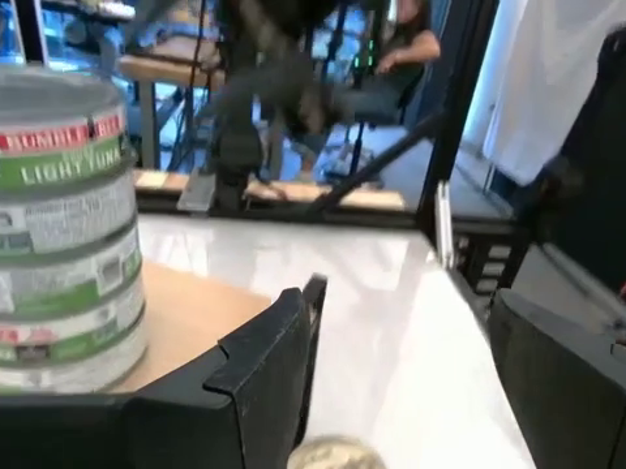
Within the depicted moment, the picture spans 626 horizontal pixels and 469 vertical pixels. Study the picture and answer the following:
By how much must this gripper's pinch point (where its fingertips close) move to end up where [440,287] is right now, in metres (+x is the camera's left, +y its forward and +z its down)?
(-0.180, 0.545, 0.064)

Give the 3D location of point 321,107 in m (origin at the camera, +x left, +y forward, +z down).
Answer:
(-0.006, 0.283, -0.085)

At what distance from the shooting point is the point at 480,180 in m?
3.389

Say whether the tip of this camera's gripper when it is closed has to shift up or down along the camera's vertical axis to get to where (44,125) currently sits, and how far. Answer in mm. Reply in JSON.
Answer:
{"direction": "up", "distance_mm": 65}

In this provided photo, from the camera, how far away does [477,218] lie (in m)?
0.846

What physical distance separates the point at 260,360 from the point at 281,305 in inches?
1.12

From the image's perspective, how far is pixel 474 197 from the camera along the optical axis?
323.7 cm

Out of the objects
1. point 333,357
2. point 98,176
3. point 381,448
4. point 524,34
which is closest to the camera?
point 98,176

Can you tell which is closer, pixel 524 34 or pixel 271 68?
pixel 271 68

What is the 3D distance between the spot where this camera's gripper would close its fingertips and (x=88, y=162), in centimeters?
16.2

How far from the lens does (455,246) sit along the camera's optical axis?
2.707 feet

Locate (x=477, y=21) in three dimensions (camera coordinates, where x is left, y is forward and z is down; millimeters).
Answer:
(-249, 616, -323)

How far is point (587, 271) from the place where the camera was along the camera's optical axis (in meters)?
2.319

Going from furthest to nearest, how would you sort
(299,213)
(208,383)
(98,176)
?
1. (299,213)
2. (98,176)
3. (208,383)

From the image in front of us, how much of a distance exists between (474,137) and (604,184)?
1421 millimetres

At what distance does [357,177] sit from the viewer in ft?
2.391

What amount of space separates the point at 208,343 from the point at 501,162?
3.268 meters

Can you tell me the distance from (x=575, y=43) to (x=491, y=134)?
939 millimetres

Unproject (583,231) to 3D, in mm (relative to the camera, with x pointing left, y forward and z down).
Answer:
(-1610, 2349, -20)

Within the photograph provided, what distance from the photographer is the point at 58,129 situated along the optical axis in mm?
188

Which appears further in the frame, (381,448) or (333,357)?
(333,357)

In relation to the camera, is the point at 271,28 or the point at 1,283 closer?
the point at 1,283

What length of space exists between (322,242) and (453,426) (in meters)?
0.375

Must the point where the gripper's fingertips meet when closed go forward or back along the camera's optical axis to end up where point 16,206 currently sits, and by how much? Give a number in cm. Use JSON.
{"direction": "forward", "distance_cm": 8.6}

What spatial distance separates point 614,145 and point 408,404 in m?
2.390

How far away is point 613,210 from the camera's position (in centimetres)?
214.1

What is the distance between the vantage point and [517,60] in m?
2.929
